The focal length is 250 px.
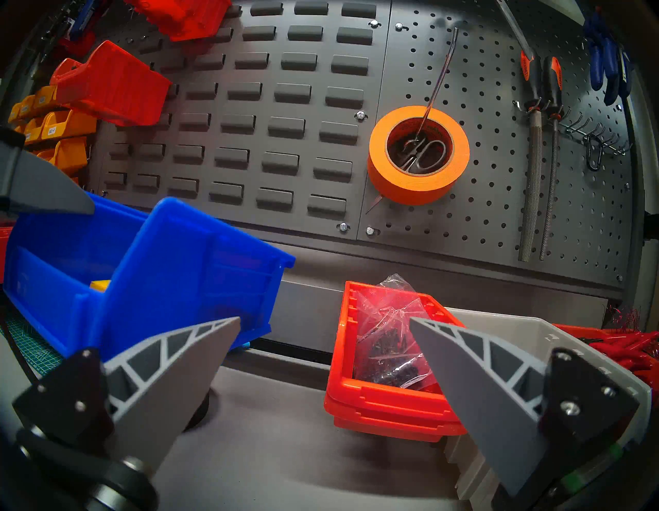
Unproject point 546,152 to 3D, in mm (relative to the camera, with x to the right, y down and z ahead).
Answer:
(305, -139, 290)

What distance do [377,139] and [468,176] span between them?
5.42 inches

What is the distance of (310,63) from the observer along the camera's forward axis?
12.69 inches

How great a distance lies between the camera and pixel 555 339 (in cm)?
23.7

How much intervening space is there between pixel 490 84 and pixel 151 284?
0.44 meters

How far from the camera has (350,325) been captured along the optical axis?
177 mm

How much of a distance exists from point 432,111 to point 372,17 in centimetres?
19.0

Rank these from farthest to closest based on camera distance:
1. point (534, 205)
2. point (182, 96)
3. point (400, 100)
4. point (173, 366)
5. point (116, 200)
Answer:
point (116, 200)
point (182, 96)
point (400, 100)
point (534, 205)
point (173, 366)

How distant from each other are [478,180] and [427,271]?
139 mm

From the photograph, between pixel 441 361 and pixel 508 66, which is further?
pixel 508 66

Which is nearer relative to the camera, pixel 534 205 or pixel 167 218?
pixel 167 218

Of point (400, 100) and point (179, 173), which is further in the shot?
point (179, 173)

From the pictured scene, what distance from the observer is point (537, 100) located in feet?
0.87

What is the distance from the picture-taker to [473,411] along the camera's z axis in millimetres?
67

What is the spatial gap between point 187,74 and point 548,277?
0.63 meters

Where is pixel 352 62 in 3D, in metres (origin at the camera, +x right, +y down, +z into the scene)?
(0.038, -0.264, 0.317)

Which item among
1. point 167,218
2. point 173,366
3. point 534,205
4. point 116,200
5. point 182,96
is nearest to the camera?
point 173,366

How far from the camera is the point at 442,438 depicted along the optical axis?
0.898ft

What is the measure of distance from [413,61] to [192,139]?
338mm

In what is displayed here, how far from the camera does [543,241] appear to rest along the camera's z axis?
0.29 meters

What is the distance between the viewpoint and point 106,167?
0.38 m

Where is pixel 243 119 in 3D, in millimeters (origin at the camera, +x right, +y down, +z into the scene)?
(-117, -191, 339)

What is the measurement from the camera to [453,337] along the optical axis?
0.08 m
